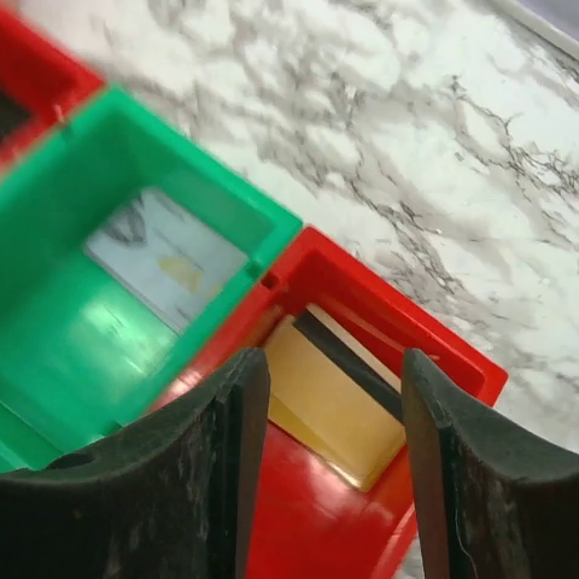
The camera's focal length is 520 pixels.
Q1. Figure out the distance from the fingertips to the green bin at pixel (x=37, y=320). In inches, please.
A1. It measures 8.7 inches.

